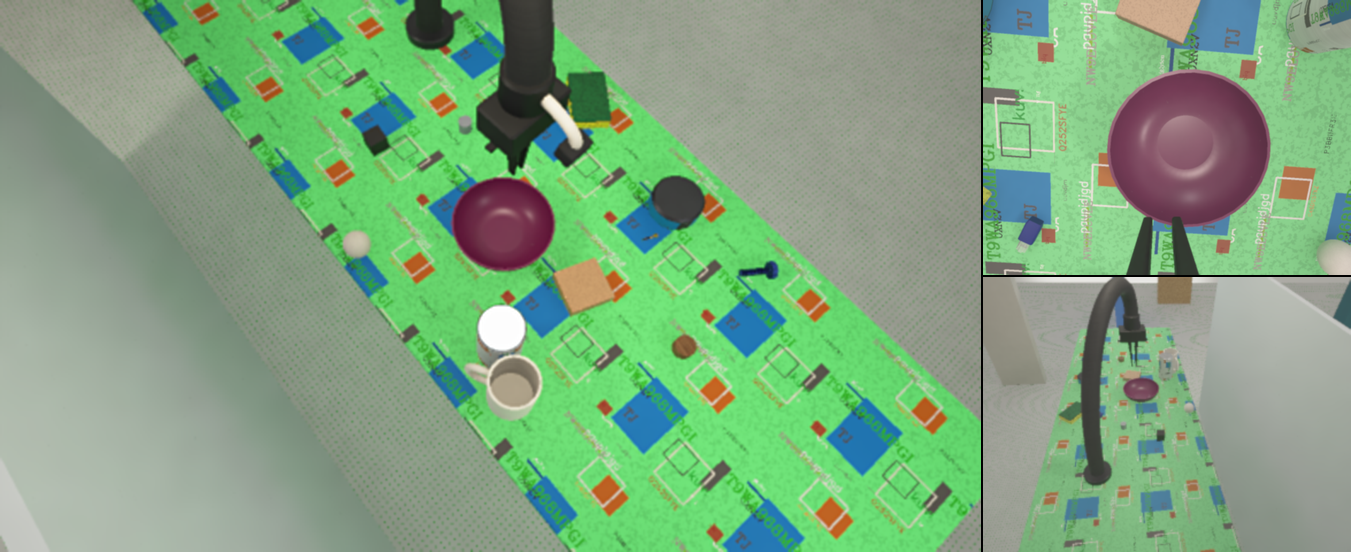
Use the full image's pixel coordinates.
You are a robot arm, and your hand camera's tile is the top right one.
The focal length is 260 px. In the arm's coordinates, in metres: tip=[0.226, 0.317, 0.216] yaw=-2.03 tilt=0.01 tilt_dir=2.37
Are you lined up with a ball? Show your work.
Ball: pixel (1335, 257)
Going straight down, the gripper lands at: (1162, 150)
Offset right in the image ≈ 0.194 m
Offset up in the image ≈ -0.119 m
Image right, in the arm's axes = (cos(yaw), sin(yaw)) = (cos(-2.03), sin(-2.03)) = (-0.443, -0.896)
Image up, in the arm's axes = (-sin(yaw), cos(yaw)) = (0.896, -0.443)
Move = offset right * image right + offset up * image up = 0.194 * (-0.443, -0.896) + (-0.119) * (0.896, -0.443) = (-0.193, -0.121) m
Target = tip + move = (0.226, 0.317) + (-0.193, -0.121) = (0.033, 0.196) m
Length of the move = sqrt((-0.193)^2 + (-0.121)^2) = 0.228 m
Lined up (within 0.02 m)? 0.228 >= 0.02, so no
